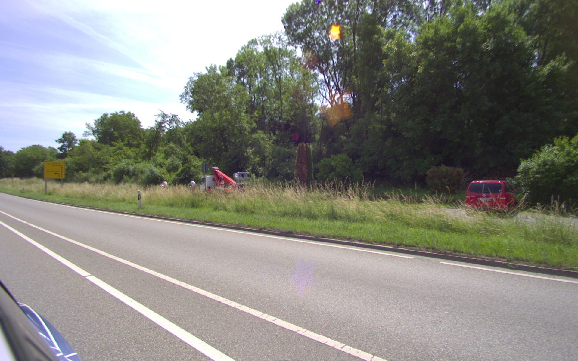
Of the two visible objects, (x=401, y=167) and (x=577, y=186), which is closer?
(x=577, y=186)

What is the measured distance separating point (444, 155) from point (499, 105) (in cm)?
542

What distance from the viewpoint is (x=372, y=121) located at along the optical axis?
94.5 feet

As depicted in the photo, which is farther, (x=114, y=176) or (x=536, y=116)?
(x=114, y=176)

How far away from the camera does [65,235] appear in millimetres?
9104

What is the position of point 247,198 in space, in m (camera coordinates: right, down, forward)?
(-1.68, 0.85, 13.76)

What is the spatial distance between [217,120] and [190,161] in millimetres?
13121

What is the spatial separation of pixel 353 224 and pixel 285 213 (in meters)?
3.22

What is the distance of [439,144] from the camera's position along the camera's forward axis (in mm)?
27874

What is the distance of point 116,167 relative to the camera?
53615 mm

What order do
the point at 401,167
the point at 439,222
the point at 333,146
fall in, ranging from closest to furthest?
the point at 439,222, the point at 401,167, the point at 333,146

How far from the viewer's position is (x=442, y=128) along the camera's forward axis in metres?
24.9

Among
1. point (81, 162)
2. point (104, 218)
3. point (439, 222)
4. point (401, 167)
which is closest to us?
point (439, 222)

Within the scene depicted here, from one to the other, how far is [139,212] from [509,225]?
1456cm

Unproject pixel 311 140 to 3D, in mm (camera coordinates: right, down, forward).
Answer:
(4803, -6813, 53422)

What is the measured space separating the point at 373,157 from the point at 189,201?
2028cm

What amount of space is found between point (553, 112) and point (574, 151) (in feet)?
35.5

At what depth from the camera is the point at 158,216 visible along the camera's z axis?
13222mm

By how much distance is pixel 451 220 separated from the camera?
779 centimetres

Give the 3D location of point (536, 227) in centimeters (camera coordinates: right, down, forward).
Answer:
(565, 105, 673)

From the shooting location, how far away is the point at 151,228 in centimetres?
1029

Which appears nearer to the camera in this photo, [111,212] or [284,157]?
[111,212]

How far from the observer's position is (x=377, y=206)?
10105 mm
